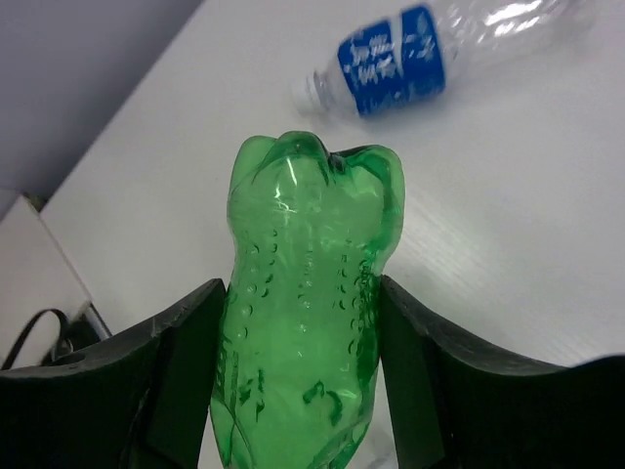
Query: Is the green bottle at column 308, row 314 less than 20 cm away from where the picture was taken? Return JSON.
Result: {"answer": true}
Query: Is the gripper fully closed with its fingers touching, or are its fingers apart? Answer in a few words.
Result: Open, with its fingers apart
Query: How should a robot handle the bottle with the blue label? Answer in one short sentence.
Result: Grip it gently around its middle so the thin plastic isn't crushed.
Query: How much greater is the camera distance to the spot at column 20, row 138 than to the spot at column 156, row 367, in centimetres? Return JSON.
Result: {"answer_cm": 33.0}
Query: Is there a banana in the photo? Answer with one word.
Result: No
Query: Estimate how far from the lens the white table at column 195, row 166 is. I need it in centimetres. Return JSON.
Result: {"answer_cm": 37.2}
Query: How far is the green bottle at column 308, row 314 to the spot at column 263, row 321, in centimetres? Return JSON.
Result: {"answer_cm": 1.3}
